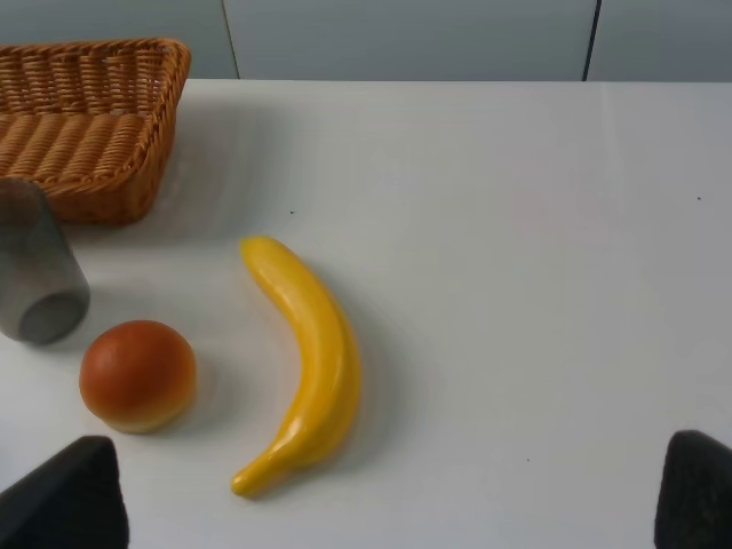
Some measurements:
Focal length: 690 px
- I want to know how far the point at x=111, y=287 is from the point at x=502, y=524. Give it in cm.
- 31.5cm
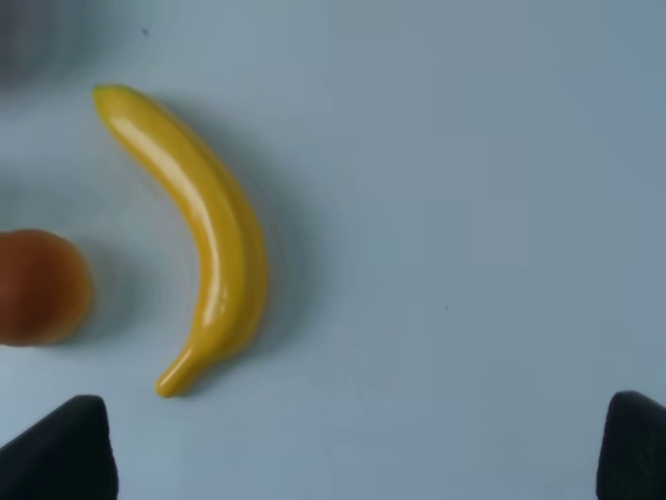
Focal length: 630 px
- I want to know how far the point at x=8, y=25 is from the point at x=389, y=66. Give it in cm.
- 26.7cm
